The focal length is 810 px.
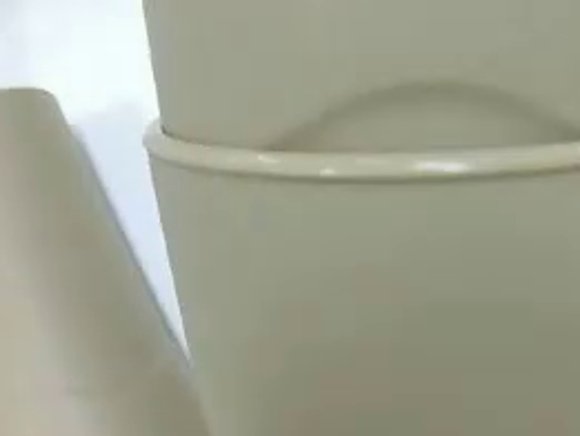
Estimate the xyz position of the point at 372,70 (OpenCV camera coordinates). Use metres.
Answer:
(0.007, -0.013, 0.067)

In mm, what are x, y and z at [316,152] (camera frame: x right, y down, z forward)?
(2, -6, 71)

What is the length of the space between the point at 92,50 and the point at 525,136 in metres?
0.26

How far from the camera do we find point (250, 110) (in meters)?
0.07

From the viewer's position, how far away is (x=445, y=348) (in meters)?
0.07

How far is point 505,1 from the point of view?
0.207 ft

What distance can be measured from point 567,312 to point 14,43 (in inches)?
11.31

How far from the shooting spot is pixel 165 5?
7.9 centimetres

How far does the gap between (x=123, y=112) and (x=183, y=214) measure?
0.22 meters

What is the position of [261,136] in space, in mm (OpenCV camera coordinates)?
(-3, -7, 74)

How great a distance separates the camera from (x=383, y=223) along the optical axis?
70 millimetres

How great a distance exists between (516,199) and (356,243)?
0.01 metres

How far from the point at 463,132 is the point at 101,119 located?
0.25 metres

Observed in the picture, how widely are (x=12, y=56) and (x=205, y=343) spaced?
25.6 centimetres

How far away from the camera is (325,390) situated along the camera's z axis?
8.0 cm

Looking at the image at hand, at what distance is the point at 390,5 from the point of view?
0.07 metres

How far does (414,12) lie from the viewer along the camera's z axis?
0.211 feet

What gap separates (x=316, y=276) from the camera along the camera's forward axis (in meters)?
0.07
